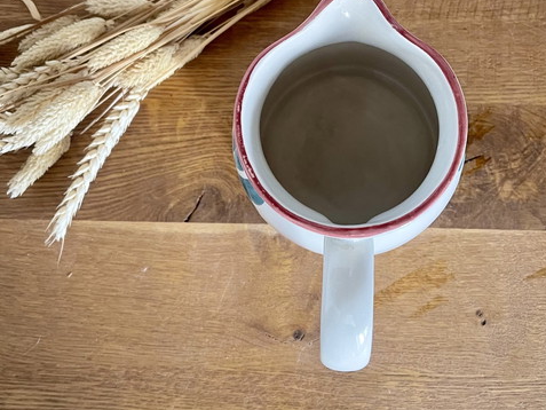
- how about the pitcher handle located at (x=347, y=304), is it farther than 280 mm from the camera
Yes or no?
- yes
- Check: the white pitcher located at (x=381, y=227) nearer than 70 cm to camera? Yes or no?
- yes
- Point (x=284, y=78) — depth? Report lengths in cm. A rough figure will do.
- about 57 cm
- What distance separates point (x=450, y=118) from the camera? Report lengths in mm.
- about 529 mm
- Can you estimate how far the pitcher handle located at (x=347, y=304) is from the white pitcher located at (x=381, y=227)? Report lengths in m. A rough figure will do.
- about 0.04 m
